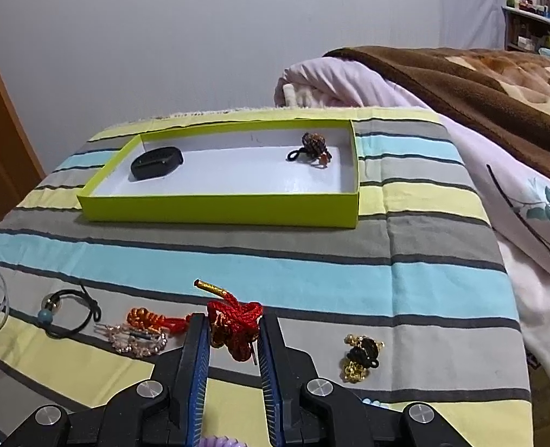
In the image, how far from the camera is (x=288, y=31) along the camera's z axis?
4.156ft

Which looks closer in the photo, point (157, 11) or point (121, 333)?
point (121, 333)

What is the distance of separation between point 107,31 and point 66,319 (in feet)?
4.099

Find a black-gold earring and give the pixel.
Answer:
(360, 356)

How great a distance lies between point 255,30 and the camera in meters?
1.225

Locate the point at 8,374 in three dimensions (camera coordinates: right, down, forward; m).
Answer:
(-0.205, 0.118, 0.179)

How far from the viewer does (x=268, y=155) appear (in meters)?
0.379

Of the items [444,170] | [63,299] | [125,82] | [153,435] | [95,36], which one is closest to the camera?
[153,435]

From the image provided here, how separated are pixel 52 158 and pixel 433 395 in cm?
156.4

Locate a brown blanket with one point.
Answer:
(530,104)

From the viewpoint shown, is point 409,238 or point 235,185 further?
point 235,185

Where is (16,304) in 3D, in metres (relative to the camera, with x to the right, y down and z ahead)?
(-0.241, 0.075, 0.238)

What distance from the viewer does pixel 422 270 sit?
0.224m

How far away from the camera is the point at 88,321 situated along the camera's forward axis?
0.220 meters

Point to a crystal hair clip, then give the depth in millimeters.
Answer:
(135, 339), 207 millimeters

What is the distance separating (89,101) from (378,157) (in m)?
1.259

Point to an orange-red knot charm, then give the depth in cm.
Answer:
[152,319], 20.7 cm

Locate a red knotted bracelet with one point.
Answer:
(232, 319)

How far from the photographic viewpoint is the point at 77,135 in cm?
121.7

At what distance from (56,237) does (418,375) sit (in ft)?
1.185

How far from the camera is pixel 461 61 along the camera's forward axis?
66.3 cm

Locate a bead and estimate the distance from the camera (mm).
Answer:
(69, 307), 234 mm

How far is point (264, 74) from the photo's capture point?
53.18 inches
